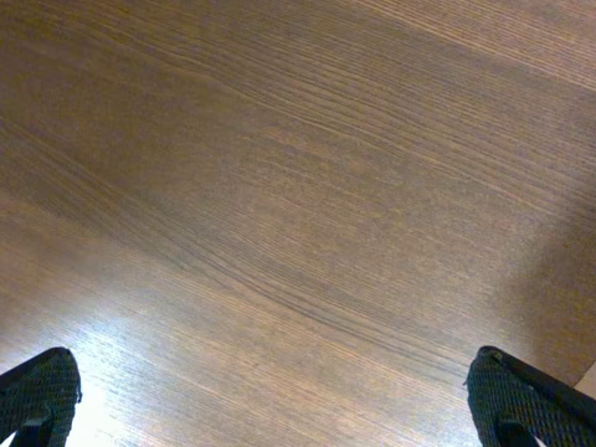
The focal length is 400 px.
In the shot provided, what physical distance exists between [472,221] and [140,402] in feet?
1.175

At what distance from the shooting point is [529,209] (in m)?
0.345

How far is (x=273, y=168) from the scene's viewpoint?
365 millimetres

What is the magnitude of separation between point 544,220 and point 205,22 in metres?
0.342

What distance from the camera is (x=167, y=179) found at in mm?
376

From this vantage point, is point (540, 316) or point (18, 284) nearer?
point (540, 316)

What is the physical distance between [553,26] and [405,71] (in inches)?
4.73

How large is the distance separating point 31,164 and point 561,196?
48.9 centimetres

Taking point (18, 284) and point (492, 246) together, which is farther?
point (18, 284)

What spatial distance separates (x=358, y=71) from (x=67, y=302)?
1.172 feet

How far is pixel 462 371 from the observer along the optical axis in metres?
0.360

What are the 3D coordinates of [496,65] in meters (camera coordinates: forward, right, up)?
(0.341, 0.164, 0.131)

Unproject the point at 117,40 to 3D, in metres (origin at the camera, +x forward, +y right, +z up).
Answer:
(0.372, -0.171, 0.173)

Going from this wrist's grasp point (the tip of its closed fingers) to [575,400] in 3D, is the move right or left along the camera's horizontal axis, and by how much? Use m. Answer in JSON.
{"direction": "right", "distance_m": 0.052}

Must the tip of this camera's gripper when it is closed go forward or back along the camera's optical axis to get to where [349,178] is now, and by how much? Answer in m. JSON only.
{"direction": "forward", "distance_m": 0.264}

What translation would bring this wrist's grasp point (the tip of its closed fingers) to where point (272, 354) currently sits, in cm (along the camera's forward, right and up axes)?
(28.1, -1.9, -8.9)

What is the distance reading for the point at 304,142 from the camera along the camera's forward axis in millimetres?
360

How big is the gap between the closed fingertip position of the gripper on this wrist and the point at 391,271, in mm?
279

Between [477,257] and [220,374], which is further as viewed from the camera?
[220,374]

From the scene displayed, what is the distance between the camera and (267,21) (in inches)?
14.05

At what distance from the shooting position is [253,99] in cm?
36.2

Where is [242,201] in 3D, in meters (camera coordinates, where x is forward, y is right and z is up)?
(0.370, -0.051, 0.020)

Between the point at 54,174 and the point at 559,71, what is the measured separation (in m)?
0.464

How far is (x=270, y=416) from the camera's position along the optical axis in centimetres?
38.1

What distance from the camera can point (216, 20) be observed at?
0.361 metres
